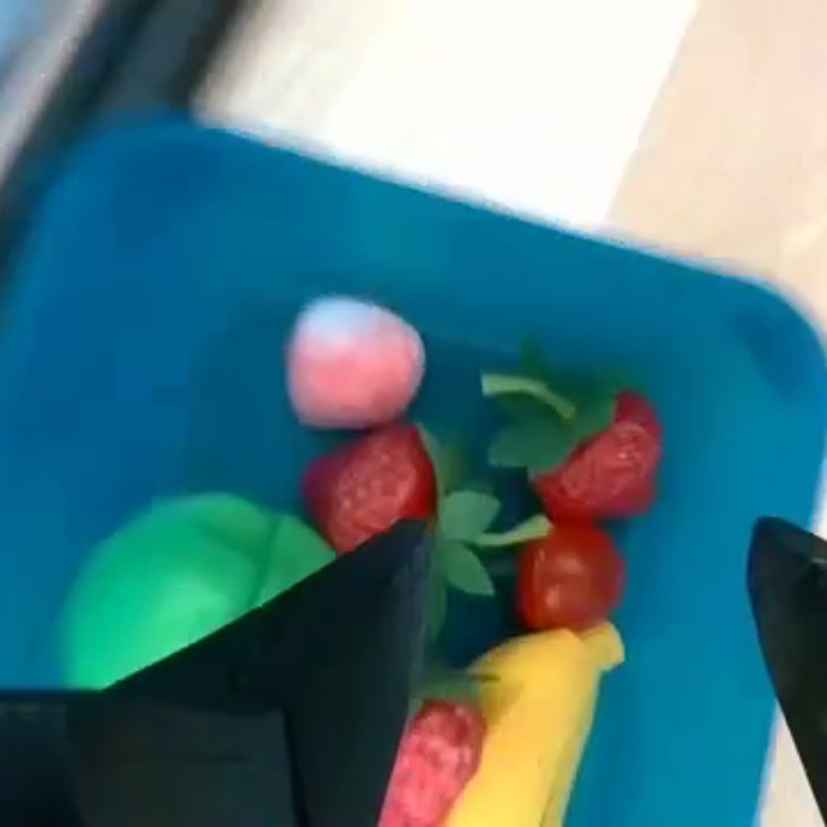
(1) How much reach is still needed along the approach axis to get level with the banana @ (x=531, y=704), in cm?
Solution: 1.7 centimetres
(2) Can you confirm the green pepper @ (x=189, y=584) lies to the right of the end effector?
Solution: no
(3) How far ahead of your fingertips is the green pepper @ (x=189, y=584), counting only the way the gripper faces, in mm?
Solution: 10 millimetres
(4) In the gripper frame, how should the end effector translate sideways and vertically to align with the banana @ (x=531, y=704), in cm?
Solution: left 0.9 centimetres, then down 4.3 centimetres
